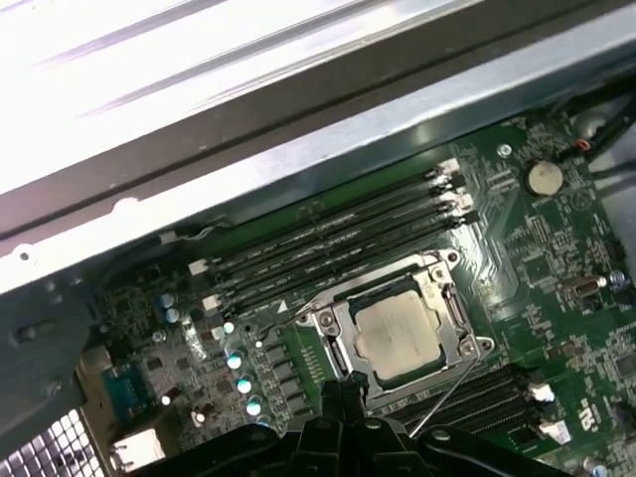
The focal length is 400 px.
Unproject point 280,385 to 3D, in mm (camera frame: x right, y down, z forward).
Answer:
(-21, 81, 226)

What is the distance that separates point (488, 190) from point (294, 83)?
188 mm

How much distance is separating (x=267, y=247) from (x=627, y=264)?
0.216 m

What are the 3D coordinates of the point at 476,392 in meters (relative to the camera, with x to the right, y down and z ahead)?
(0.094, 0.087, 0.230)

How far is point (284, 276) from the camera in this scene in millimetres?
230

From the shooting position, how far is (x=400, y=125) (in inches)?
3.16

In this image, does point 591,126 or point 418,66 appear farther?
point 591,126

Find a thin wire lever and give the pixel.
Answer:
[447, 393]

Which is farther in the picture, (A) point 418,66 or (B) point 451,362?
(B) point 451,362

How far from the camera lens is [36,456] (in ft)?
0.530

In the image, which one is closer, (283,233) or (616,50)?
(616,50)

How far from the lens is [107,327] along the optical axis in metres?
0.226

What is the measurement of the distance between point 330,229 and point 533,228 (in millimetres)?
121

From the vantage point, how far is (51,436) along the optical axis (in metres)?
0.172

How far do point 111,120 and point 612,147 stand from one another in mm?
319

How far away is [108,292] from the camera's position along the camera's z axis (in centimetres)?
23.1

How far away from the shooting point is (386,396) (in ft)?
0.760

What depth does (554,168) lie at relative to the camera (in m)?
0.227

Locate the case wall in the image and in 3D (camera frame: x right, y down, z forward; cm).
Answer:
(297, 128), at (-0.4, -2.3, 8.0)
